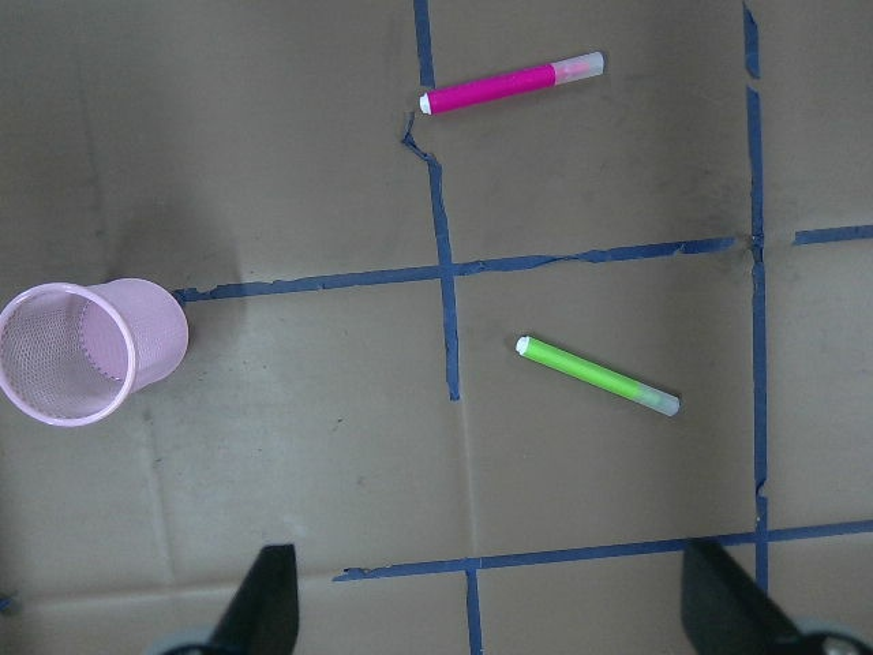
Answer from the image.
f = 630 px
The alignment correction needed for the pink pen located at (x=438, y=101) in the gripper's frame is 1.4 centimeters to the left and 19.3 centimeters up.
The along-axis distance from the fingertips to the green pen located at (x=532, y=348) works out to 32.2 centimeters.
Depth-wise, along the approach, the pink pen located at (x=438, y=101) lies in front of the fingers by 31.4 centimeters.
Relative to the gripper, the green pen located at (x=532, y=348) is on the right.
